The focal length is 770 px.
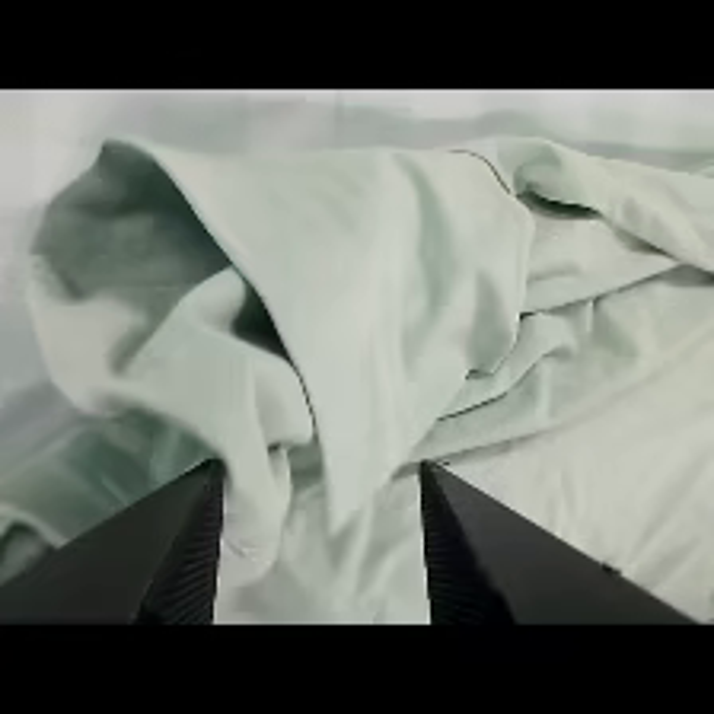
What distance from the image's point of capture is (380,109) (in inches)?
12.80

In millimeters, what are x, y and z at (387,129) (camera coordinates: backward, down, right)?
(-329, -103, 23)

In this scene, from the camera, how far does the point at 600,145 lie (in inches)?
15.98

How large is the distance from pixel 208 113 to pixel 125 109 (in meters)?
0.031

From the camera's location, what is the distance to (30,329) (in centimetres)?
26.2

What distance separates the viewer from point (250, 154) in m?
0.296

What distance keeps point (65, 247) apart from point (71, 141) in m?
0.035

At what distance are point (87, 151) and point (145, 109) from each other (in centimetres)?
2.6

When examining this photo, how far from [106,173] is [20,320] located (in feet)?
0.189

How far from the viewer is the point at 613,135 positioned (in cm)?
41.1

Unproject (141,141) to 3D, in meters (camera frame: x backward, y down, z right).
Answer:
(-0.256, -0.076, -0.064)

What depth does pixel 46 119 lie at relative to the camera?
0.827 feet

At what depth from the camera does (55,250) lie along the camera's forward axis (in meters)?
0.259

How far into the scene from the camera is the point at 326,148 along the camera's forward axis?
314mm

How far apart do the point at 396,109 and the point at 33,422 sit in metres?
0.196

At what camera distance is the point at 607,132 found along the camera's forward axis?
407mm

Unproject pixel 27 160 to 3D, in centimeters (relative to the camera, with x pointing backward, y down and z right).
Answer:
(-25.1, -6.8, -10.0)

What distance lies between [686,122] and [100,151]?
346mm
